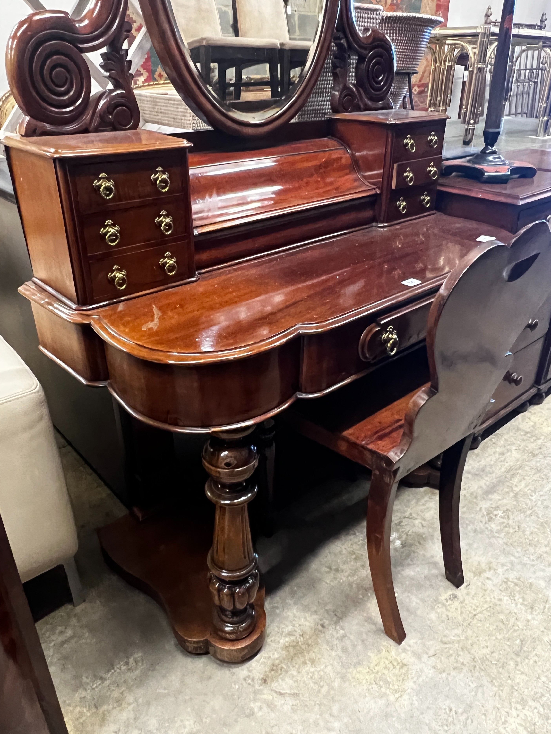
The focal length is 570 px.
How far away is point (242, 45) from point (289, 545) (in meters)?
1.31

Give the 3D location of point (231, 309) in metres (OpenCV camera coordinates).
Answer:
(-0.08, -0.11, 1.10)

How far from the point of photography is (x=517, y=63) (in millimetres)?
3783

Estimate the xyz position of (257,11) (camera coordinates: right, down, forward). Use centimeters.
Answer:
(-4, -84, 134)

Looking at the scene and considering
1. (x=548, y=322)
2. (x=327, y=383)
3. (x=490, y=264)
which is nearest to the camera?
(x=490, y=264)

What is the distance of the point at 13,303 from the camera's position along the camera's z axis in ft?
6.14

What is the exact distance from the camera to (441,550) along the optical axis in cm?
160

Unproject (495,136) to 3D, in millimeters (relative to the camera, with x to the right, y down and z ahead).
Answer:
(721, -755, 1849)

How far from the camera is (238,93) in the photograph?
136cm

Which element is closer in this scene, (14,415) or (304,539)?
(14,415)

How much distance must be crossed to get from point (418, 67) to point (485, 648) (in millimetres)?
3022

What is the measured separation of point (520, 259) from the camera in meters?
1.01

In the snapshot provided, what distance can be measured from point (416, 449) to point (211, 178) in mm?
754

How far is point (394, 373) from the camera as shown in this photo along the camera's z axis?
1.47 meters

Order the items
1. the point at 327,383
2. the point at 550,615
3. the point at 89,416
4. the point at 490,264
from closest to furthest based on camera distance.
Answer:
1. the point at 490,264
2. the point at 327,383
3. the point at 550,615
4. the point at 89,416

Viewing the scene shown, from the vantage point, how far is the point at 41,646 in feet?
3.47

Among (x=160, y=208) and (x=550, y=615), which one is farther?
(x=550, y=615)

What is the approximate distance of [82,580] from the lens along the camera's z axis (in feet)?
5.04

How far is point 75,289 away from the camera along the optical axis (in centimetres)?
106

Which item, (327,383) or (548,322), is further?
(548,322)

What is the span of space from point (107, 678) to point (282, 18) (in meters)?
1.60

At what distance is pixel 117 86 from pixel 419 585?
4.58 ft

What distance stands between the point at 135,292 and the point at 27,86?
42 centimetres
